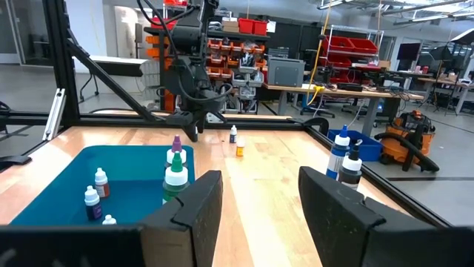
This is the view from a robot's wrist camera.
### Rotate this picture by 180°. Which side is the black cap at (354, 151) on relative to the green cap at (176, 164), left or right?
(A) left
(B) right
(A) left

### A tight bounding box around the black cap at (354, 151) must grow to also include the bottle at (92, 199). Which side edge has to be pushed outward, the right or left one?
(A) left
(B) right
(A) left

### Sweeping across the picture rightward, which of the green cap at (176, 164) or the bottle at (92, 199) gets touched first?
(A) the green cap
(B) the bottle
(B) the bottle

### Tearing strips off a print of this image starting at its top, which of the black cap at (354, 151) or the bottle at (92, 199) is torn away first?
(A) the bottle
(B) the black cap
(B) the black cap

